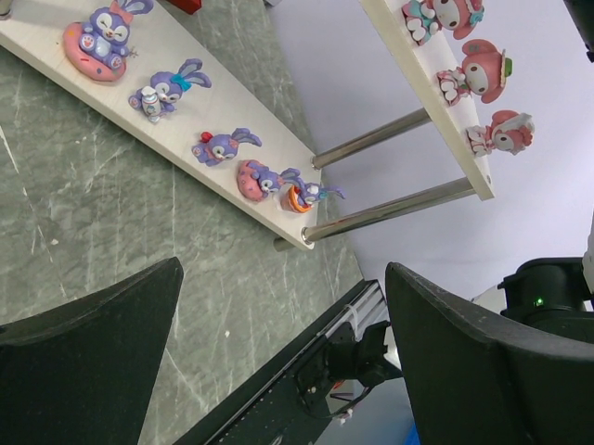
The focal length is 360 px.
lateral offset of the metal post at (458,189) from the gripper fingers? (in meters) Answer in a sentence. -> With respect to the gripper tips, the lateral displacement of the metal post at (458,189) is 0.205 meters right.
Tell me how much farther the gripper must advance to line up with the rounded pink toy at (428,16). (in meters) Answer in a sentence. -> The fingertips would draw level with the rounded pink toy at (428,16) after a forward move of 0.243 meters.
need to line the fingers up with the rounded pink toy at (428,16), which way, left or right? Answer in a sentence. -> Measured against the claw, the rounded pink toy at (428,16) lies right.
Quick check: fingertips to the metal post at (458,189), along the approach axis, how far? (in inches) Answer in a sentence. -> The along-axis distance from the fingertips to the metal post at (458,189) works out to 9.5 inches.
